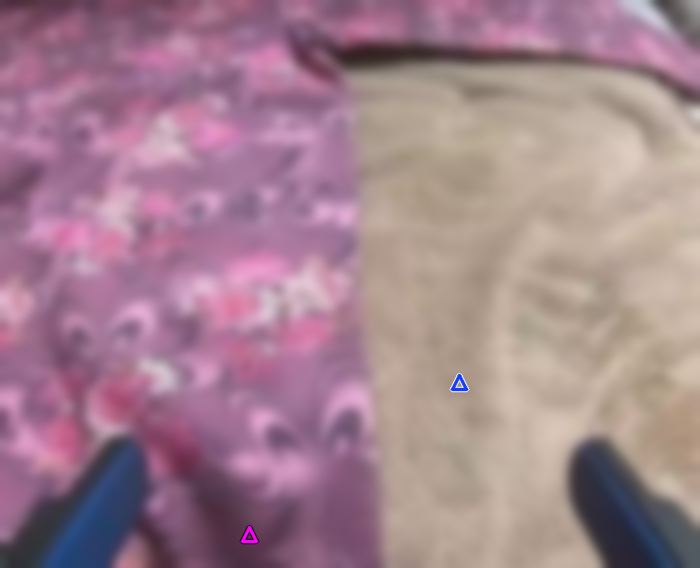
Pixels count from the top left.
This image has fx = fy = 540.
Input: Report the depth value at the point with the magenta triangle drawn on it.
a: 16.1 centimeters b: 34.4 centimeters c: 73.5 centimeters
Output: a: 16.1 centimeters
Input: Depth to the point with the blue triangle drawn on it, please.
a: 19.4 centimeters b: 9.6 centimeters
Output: a: 19.4 centimeters
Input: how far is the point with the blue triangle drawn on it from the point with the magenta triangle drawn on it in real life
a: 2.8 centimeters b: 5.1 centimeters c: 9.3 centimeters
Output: c: 9.3 centimeters
